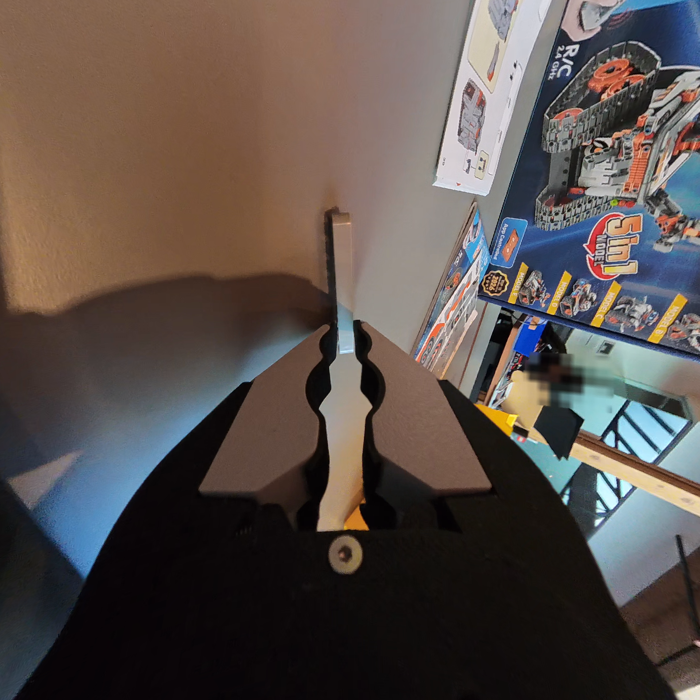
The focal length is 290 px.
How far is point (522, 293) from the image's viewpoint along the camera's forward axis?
0.347 m

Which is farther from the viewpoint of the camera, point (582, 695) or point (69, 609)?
point (69, 609)

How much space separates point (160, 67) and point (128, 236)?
3.8 cm

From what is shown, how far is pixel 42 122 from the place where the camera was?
0.056 metres

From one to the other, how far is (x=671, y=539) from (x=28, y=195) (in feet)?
19.301

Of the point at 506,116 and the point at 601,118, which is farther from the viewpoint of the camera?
the point at 601,118

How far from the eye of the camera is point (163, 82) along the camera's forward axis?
67 millimetres

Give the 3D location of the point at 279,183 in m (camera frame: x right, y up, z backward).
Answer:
(-0.024, 0.057, -0.100)

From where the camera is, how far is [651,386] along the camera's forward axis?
3714mm

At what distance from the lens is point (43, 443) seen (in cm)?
7.5

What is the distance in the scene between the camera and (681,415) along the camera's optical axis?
130.04 inches

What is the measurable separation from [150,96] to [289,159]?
0.138ft

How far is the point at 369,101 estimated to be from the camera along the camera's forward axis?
4.66 inches

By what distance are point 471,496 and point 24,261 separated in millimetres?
106

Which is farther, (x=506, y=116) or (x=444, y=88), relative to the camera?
(x=506, y=116)

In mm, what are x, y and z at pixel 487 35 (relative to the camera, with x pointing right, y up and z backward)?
(79, 180, -168)

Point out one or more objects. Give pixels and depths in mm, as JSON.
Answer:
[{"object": "box", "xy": [606, 170], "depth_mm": 272}, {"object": "grey table", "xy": [189, 151], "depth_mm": 76}, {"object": "light grey flat beam", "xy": [343, 265], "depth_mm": 132}]

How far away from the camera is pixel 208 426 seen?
0.080m
